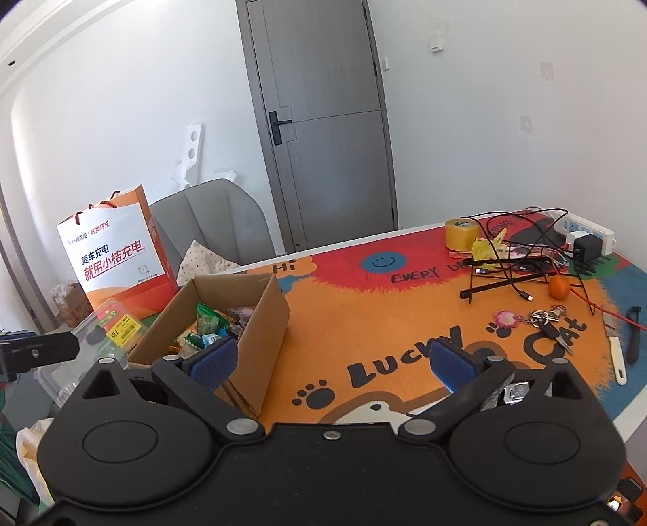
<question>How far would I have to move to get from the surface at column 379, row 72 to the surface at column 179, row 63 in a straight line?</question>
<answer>1.39 m</answer>
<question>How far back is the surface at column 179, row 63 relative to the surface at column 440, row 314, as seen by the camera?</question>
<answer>It's 1.04 m deeper.</answer>
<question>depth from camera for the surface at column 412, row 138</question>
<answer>It's about 1.64 m away.</answer>
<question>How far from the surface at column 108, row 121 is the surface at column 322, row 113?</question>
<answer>~1.58 m</answer>
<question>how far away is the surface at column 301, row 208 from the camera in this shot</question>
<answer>Somewhere near 2.14 m.</answer>
